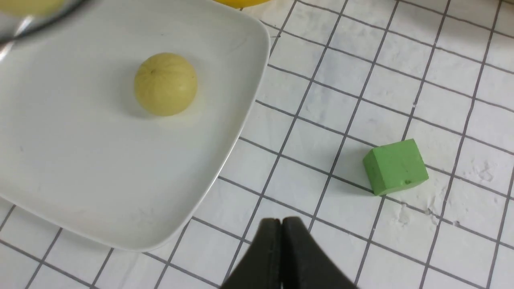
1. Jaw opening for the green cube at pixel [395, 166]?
2 inches
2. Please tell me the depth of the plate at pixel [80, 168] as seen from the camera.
13 inches
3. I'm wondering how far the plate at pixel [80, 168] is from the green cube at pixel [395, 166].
10 inches
